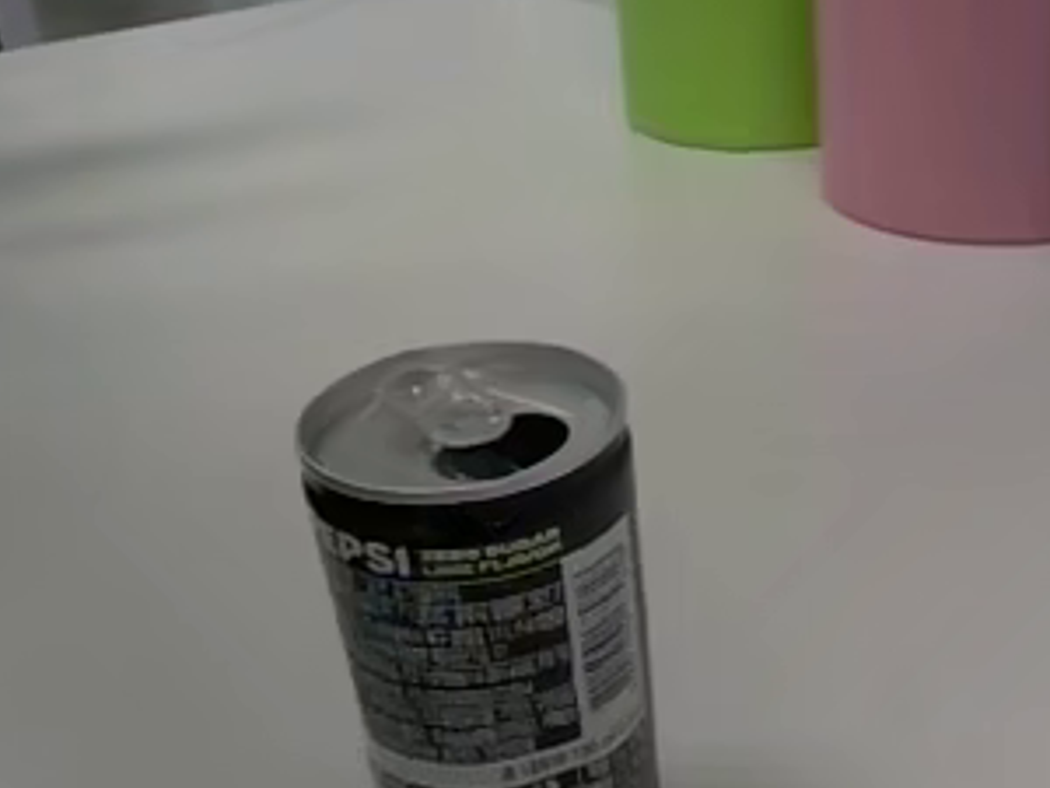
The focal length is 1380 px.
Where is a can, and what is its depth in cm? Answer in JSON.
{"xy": [481, 558], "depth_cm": 20.2}
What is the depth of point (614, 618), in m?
0.222
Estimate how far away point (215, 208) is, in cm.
64.3
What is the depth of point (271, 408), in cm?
45.8
